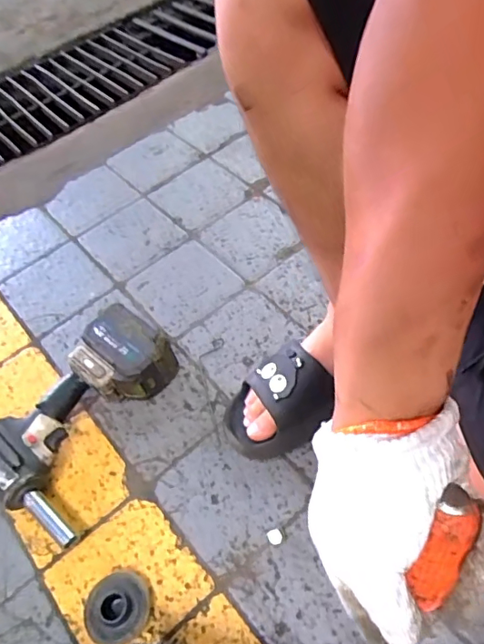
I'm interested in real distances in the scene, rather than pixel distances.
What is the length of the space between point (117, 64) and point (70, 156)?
0.50 m

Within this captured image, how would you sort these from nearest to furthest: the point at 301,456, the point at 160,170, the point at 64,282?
the point at 301,456, the point at 64,282, the point at 160,170

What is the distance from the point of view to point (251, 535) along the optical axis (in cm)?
59.2

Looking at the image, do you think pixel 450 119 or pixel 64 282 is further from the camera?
pixel 64 282

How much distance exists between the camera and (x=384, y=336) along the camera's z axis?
0.757 feet

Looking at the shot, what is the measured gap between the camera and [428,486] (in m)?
0.24

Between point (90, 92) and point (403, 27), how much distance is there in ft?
4.48

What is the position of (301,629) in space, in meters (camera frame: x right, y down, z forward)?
(0.063, 0.325, 0.529)

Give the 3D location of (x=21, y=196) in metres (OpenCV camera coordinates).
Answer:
(-0.443, -0.252, 1.047)

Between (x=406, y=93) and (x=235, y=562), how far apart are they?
0.53m

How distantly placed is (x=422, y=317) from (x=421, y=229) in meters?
0.04

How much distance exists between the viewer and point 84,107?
4.538ft

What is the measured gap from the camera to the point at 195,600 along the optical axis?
560mm

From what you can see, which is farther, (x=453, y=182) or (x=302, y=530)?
(x=302, y=530)

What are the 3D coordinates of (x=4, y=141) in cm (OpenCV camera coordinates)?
(-61.5, -47.0, 136.0)

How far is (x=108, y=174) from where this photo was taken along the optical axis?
3.463 ft

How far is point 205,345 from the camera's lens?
0.76 metres

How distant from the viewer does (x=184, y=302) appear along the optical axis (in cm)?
81.0

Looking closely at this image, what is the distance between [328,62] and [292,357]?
0.34 m

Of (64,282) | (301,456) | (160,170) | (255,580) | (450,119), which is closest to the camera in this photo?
(450,119)

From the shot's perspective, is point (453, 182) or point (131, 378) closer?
point (453, 182)

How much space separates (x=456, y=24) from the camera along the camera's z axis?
20.5 centimetres

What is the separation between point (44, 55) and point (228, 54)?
1.50 meters
